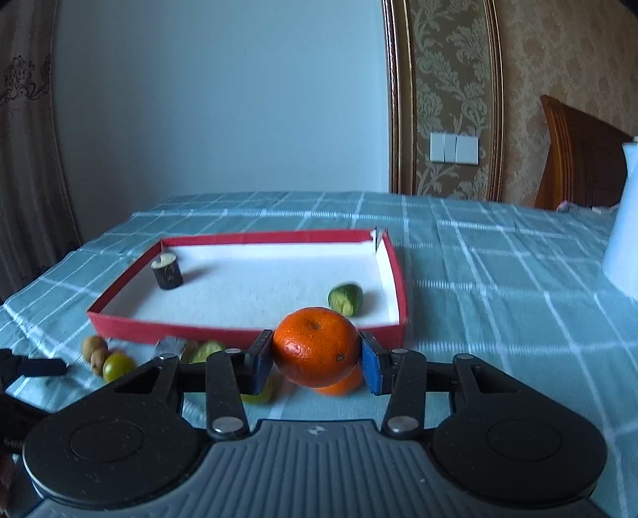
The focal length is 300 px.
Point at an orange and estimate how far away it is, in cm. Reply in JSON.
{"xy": [315, 342], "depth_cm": 12.4}
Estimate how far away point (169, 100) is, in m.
0.78
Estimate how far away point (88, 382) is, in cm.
20.1
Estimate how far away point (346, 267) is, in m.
0.36
